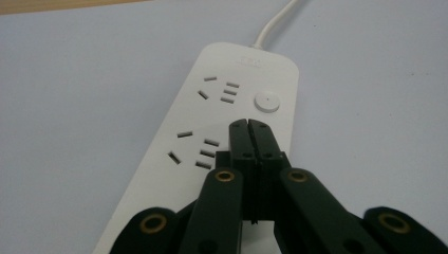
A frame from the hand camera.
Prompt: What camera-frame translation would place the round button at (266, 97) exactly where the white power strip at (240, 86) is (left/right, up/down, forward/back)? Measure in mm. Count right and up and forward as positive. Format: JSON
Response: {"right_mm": -15, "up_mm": 8, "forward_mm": 6}

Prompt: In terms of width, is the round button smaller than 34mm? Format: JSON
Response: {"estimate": true}

